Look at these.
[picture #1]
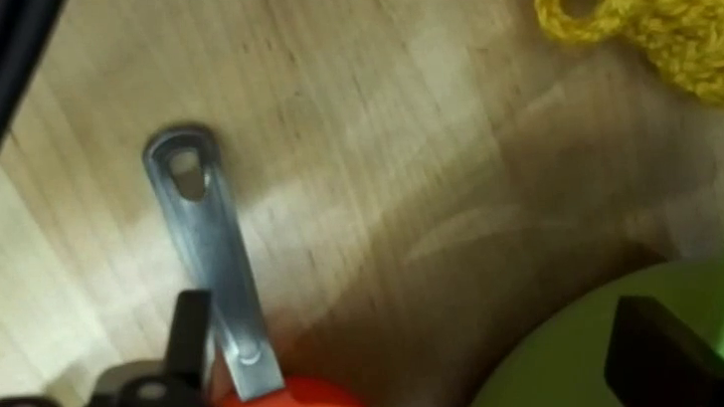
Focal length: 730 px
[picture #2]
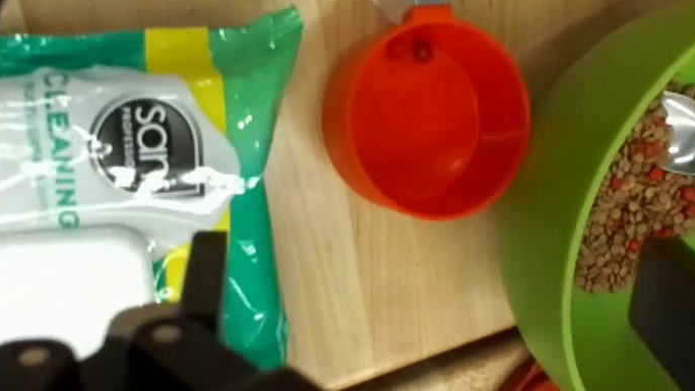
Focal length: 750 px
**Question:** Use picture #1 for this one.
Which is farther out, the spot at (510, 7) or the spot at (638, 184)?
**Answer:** The spot at (638, 184)

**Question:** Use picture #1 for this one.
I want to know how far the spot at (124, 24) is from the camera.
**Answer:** 18.2 centimetres

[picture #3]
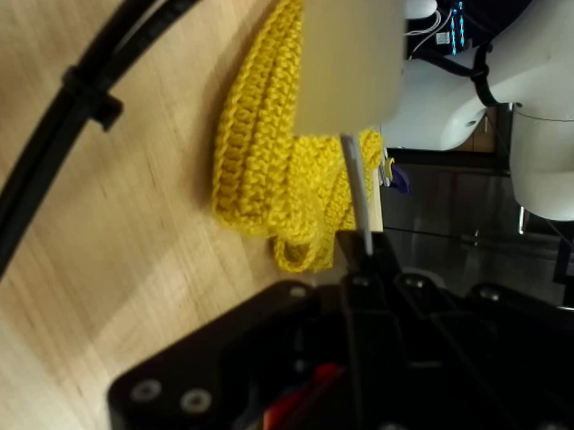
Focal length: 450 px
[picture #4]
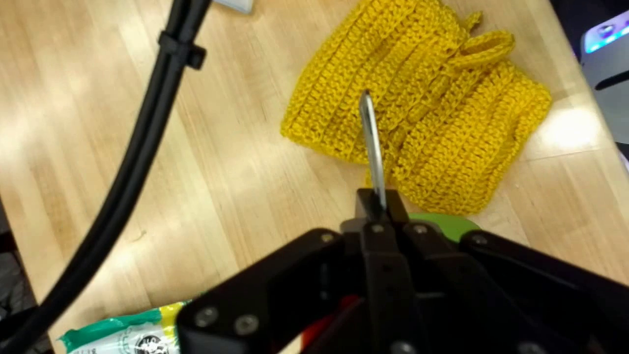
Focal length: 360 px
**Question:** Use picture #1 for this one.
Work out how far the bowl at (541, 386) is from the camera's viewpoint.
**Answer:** 19.5 centimetres

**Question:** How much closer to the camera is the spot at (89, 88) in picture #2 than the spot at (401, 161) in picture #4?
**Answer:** 9.9 centimetres

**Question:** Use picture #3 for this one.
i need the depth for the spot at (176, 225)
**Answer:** 23.7 centimetres

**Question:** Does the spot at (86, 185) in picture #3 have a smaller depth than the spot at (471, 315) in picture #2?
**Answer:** Yes

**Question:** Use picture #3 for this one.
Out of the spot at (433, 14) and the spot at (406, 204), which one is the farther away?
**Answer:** The spot at (406, 204)

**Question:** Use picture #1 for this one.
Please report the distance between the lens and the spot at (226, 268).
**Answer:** 19.0 centimetres

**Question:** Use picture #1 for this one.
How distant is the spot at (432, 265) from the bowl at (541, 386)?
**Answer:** 5.5 centimetres

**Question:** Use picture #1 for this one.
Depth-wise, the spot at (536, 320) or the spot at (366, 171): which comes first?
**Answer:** The spot at (366, 171)

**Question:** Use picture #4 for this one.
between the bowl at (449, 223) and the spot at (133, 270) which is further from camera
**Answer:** The spot at (133, 270)

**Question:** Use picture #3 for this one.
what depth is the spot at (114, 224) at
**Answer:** 20.5 centimetres

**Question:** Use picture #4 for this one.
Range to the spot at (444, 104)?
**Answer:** 30.8 centimetres

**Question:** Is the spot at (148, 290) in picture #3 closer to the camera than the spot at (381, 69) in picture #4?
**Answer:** Yes

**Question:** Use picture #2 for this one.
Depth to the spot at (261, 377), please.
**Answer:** 9.7 centimetres

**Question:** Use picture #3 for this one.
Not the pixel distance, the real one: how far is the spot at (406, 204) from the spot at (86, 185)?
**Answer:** 321.2 centimetres

